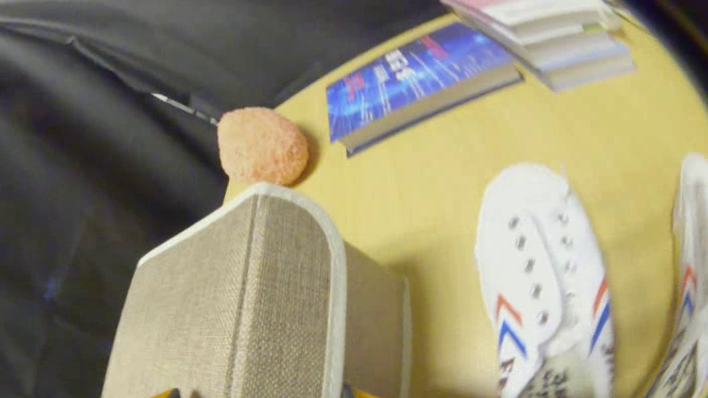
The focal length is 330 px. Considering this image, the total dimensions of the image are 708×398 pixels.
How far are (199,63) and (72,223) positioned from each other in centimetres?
57.5

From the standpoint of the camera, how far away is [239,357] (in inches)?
4.26

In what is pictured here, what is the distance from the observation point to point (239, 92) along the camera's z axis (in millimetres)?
867

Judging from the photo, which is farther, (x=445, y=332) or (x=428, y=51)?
(x=428, y=51)

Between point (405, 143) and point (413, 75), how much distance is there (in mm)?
125

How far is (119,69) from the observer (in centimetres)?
70.3

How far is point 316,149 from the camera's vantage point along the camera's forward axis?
1.905 feet

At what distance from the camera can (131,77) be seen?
731 mm

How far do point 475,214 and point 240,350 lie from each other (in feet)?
0.933

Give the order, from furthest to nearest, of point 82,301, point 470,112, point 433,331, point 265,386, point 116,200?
point 116,200, point 82,301, point 470,112, point 433,331, point 265,386

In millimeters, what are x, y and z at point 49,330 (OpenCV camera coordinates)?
(-585, 266, 392)

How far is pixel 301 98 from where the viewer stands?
740mm

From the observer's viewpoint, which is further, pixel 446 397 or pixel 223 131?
pixel 223 131

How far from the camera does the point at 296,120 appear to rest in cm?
69.8

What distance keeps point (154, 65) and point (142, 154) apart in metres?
0.310

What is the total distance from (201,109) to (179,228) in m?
0.425

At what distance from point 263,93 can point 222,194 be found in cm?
35.3

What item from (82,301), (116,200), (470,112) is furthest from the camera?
(116,200)

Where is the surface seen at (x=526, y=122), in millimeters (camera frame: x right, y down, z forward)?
(201, -111, 337)

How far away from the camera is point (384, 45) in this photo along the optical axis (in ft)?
2.233

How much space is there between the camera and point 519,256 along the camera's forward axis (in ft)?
0.697

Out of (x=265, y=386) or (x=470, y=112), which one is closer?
(x=265, y=386)

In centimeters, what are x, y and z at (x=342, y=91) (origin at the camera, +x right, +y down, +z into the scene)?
(-0.9, -21.8, 56.1)
